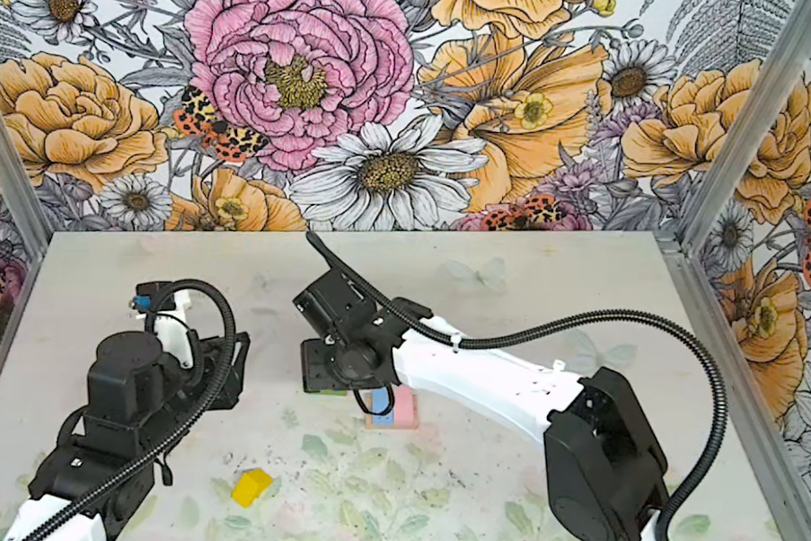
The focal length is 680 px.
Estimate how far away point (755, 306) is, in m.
1.110
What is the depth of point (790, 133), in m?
1.019
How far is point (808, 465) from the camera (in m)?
0.989
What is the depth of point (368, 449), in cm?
96.8
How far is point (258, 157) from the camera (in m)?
1.136
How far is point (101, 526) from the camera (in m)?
0.543
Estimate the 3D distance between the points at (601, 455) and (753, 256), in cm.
76.1
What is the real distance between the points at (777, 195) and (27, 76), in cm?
115.1
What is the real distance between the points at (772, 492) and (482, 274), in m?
0.526
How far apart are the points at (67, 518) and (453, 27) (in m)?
0.804
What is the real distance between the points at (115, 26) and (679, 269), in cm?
101.8
